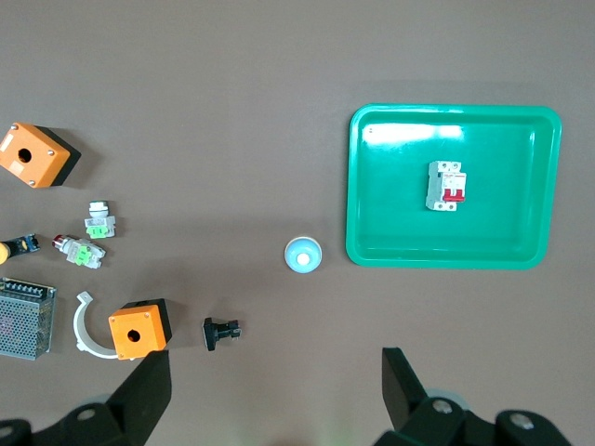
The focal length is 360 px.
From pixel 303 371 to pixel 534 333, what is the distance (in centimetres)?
42.3

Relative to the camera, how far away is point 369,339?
2.138 feet

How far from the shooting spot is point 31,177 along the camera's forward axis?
0.555 m

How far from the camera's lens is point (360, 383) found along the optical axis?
66.6cm

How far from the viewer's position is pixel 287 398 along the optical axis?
2.215 feet

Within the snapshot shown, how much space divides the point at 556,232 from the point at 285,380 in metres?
0.546

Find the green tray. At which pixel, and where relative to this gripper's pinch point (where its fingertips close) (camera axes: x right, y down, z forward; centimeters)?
[446, 260], offset (25.7, 0.1, 43.7)

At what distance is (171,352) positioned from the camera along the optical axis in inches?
26.22

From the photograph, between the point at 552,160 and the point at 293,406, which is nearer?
the point at 552,160

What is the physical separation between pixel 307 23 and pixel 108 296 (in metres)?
0.584

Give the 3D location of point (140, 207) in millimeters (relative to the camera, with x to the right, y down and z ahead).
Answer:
(-276, -29, 623)

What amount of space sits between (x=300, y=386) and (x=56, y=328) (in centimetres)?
46.9

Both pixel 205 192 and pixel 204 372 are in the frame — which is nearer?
pixel 205 192

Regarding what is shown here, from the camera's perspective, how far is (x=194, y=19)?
1.874ft

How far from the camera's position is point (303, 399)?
675mm

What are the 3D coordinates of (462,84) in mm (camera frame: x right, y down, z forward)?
(263, -227, 578)

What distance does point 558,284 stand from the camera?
0.627 metres

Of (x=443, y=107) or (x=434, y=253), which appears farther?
(x=434, y=253)
